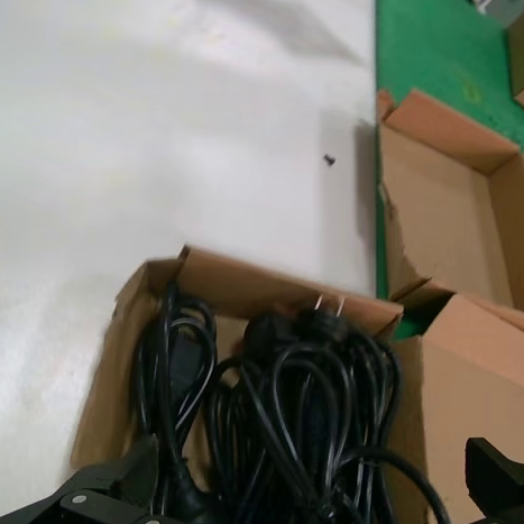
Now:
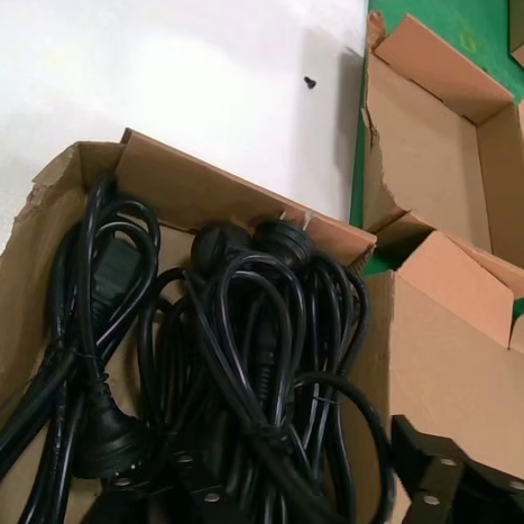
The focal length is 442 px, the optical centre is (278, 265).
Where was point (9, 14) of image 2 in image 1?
[77, 144]
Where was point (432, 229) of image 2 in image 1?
[452, 293]
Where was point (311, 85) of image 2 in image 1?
[330, 163]
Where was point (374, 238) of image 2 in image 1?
[401, 308]
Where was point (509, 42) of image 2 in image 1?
[512, 86]
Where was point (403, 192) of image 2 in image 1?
[423, 255]
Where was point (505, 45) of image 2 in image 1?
[508, 90]
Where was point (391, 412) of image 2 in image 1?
[428, 470]
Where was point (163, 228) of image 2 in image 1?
[217, 317]
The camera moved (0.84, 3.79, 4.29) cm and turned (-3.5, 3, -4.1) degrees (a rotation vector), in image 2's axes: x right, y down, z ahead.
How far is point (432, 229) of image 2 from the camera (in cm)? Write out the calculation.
Match in image 1: (452, 293)
Lens distortion: small
With the camera's turn undone = (452, 293) rotated by (3.5, -3, 4.1) degrees = (424, 277)
Shift in y = 277 - 229 = 48 px
Pixels from centre = 277 - 265 = 12 px
Depth = (focal length * move down - pixels from centre * move ahead) / shift = (442 * 3.79 - 12 * 4.29) / 48 = (1675.18 - 51.48) / 48 = 1623.7 / 48 = 33.8 cm
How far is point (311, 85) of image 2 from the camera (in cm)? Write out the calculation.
Match in image 1: (330, 163)
Lens distortion: small
With the camera's turn undone = (330, 163) rotated by (3.5, -3, 4.1) degrees = (316, 138)
Shift in y = 138 - 85 = 53 px
Pixels from centre = 138 - 265 = -127 px
Depth = (focal length * move down - pixels from centre * move ahead) / shift = (442 * 3.79 - (-127) * 4.29) / 53 = (1675.18 - (-544.83)) / 53 = 2220.01 / 53 = 41.9 cm
